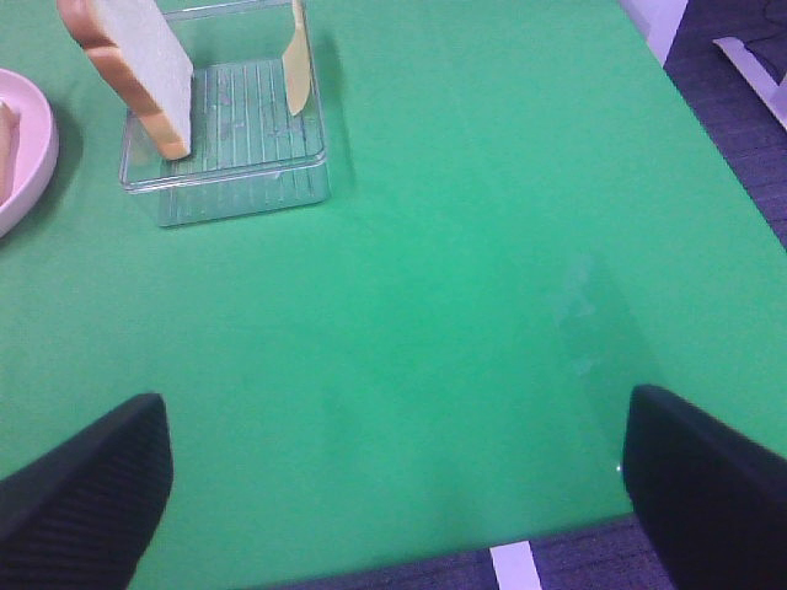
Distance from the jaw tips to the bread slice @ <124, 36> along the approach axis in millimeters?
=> About 321 millimeters.
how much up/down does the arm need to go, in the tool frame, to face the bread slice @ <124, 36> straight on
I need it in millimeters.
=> Up 73 millimeters.
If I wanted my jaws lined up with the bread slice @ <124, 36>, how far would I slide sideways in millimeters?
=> Left 163 millimeters.
